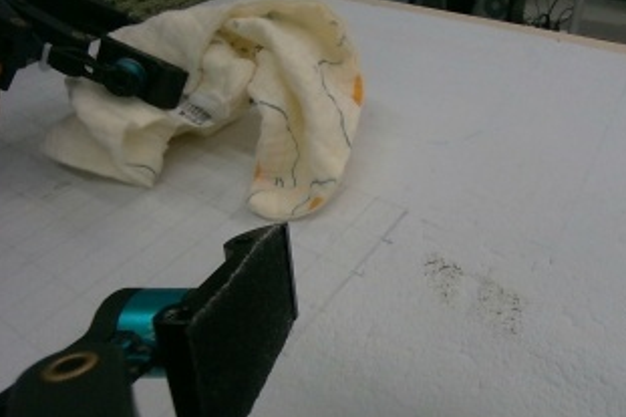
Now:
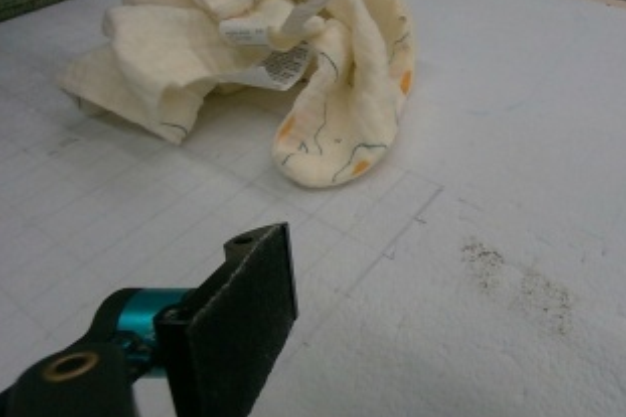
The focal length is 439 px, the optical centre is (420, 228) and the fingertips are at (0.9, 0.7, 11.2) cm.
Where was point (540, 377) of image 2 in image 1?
[494, 372]
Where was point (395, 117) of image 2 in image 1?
[349, 151]
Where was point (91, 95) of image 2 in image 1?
[67, 158]
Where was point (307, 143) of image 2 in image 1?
[284, 177]
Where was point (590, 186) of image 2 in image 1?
[540, 203]
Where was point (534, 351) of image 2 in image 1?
[488, 349]
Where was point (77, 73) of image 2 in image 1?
[53, 141]
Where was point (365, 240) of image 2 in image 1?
[337, 261]
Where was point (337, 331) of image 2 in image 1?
[313, 341]
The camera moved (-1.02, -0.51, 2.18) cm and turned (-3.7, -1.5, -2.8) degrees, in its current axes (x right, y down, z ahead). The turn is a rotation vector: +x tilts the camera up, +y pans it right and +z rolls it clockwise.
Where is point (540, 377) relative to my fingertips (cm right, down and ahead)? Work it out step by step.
Match in image 1: (494, 372)
Lens distortion: small
Corrected for the turn = (494, 372) rotated by (3.7, 1.5, 2.8) degrees = (498, 345)
Parallax in x = 498 − 540 = -42 px
Pixels from centre = 498 − 420 = 78 px
Depth = (focal length × move right − pixels from centre × move ahead) / parallax = (439 × (-1.02) − 78 × 2.18) / (-42) = (-447.78 − 170.04) / (-42) = -617.82 / (-42) = 14.7 cm
Right of the camera = (x − centre x) × depth / focal length = (540 − 420) × 14.7 / 439 = 4.0 cm
Down from the camera = (y − centre y) × depth / focal length = (377 − 228) × 14.7 / 439 = 5.0 cm
From the fingertips = (right, down, depth) − fingertips = (4.0, 5.0, 14.7) − (0.9, 0.7, 11.2) = (3.1, 4.3, 3.5) cm
If I closed now, would that point be between the fingertips? no
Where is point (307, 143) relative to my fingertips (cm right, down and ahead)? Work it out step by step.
Match in image 1: (284, 177)
Lens distortion: small
Corrected for the turn = (284, 177) rotated by (3.7, 1.5, 2.8) degrees = (299, 142)
Parallax in x = 299 − 307 = -8 px, too small to triangulate
Depth by eye ≈ 21.7 cm
Right of the camera = (x − centre x) × depth / focal length = (307 − 420) × 21.7 / 439 = -5.6 cm
Down from the camera = (y − centre y) × depth / focal length = (143 − 228) × 21.7 / 439 = -4.2 cm
From the fingertips = (right, down, depth) − fingertips = (-5.6, -4.2, 21.7) − (0.9, 0.7, 11.2) = (-6.5, -4.9, 10.5) cm
If I closed now, would that point be between the fingertips? no
